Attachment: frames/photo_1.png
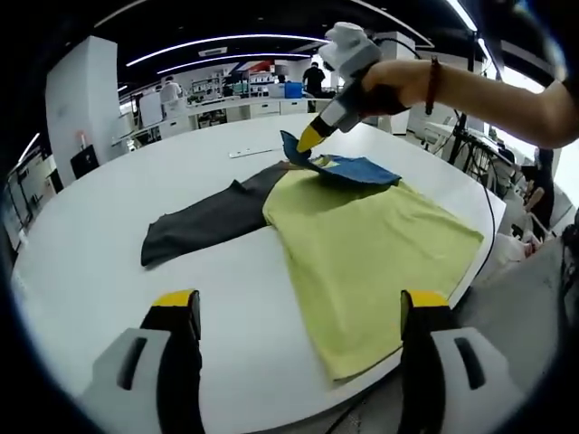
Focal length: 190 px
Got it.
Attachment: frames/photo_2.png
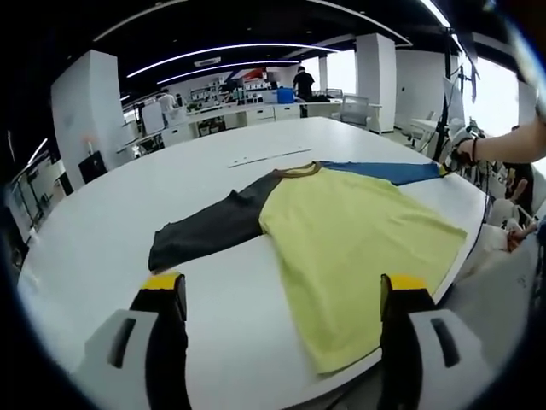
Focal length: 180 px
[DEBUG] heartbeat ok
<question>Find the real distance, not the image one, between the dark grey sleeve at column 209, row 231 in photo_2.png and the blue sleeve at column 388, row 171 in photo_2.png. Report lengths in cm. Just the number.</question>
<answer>48.0</answer>
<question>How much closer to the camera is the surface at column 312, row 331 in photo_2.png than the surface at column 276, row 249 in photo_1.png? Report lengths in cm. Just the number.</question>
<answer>9.4</answer>
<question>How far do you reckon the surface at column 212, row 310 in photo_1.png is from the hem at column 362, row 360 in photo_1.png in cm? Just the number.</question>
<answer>16.5</answer>
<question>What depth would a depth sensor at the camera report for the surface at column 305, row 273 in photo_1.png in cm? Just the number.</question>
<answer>21.9</answer>
